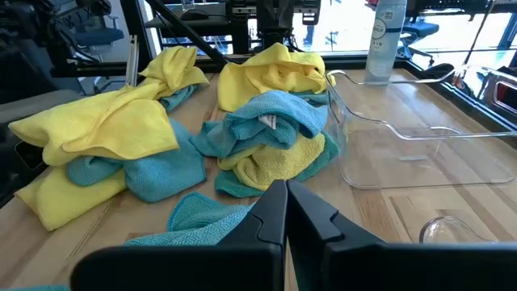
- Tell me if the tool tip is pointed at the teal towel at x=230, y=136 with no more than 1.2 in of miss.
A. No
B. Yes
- A
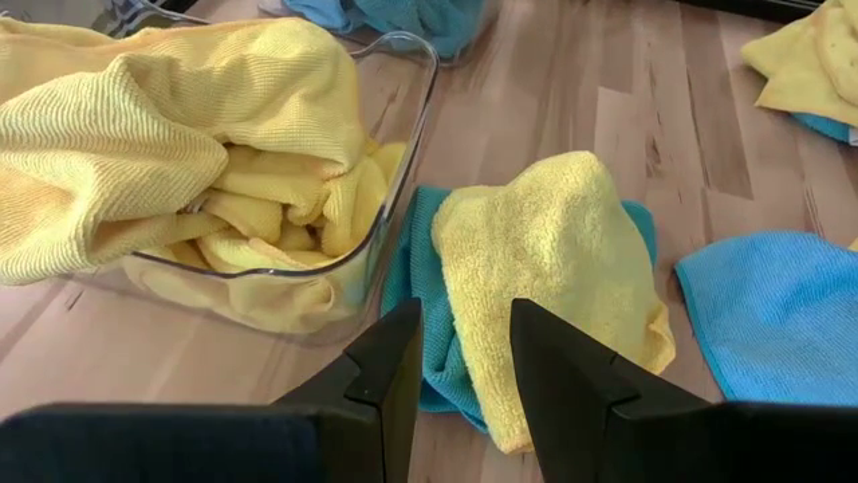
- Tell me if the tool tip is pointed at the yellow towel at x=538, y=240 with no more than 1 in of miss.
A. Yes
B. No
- B
